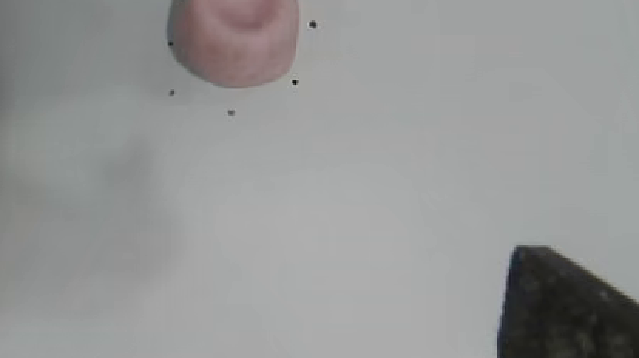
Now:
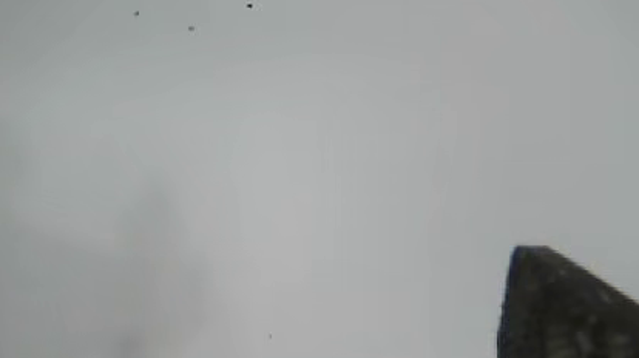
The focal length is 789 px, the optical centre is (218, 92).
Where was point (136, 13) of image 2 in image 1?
[169, 92]
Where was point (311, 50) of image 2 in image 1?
[359, 141]
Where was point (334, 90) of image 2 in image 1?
[384, 193]
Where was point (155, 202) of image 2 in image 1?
[199, 331]
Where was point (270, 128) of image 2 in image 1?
[316, 242]
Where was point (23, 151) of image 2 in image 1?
[62, 269]
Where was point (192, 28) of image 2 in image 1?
[229, 111]
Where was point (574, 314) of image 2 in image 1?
on the gripper
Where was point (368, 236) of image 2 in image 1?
out of view
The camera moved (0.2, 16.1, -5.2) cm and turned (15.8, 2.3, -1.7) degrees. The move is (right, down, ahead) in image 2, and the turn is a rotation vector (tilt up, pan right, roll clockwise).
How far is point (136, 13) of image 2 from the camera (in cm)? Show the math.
In image 1: (169, 92)
Lens distortion: small
Without the rotation = (169, 92) rotated by (-15.8, -2.3, 1.7) degrees = (131, 314)
Disparity in y = 314 - 13 = 301 px
Pixels from centre = 314 - 92 = 222 px
Depth = (focal length * move down - pixels from centre * move ahead) / disparity = (789 * 16.1 - 222 * (-5.2)) / 301 = (12702.9 - (-1154.4)) / 301 = 13857.3 / 301 = 46.0 cm
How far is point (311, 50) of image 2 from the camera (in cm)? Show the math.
In image 1: (359, 141)
Lens distortion: small
Without the rotation = (359, 141) rotated by (-15.8, -2.3, 1.7) degrees = (329, 372)
Disparity in y = 372 - 50 = 322 px
Pixels from centre = 372 - 92 = 280 px
Depth = (focal length * move down - pixels from centre * move ahead) / disparity = (789 * 16.1 - 280 * (-5.2)) / 322 = (12702.9 - (-1456)) / 322 = 14158.9 / 322 = 44.0 cm
